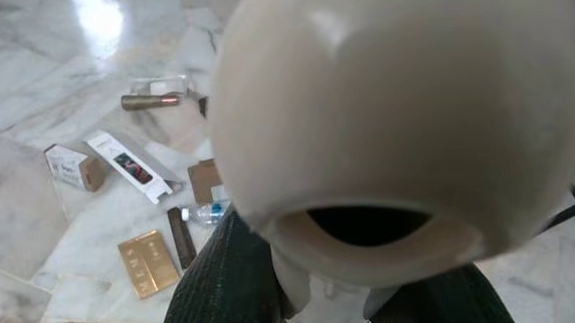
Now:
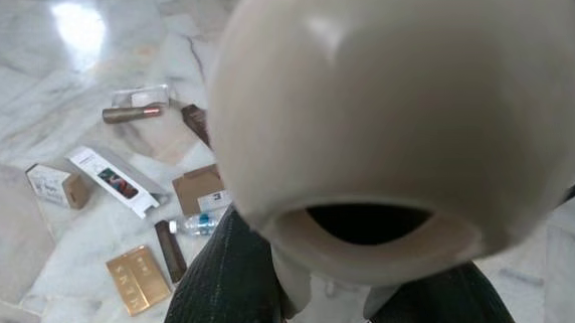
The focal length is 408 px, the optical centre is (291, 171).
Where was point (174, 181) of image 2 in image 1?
[189, 169]
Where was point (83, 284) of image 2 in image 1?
[94, 264]
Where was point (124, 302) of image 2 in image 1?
[133, 285]
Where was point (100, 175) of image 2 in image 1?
[115, 159]
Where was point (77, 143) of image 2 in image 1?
[95, 127]
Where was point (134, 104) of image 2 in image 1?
[152, 92]
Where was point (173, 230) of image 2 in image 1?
[185, 218]
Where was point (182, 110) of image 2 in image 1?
[199, 100]
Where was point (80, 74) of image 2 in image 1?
[101, 61]
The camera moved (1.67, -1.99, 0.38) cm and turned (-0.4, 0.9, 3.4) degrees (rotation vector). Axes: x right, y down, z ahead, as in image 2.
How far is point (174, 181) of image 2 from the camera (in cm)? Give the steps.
In image 1: (189, 169)
Lens distortion: small
With the camera's turn undone = (189, 169) rotated by (0.4, -0.9, -3.4) degrees = (182, 172)
Parallax in y = 172 - 181 = -9 px, too small to triangulate
Depth ≈ 89.3 cm
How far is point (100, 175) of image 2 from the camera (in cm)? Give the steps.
In image 1: (115, 159)
Lens distortion: small
With the camera's turn undone = (115, 159) rotated by (0.4, -0.9, -3.4) degrees = (107, 167)
Parallax in y = 167 - 175 = -8 px, too small to triangulate
Depth ≈ 97.6 cm
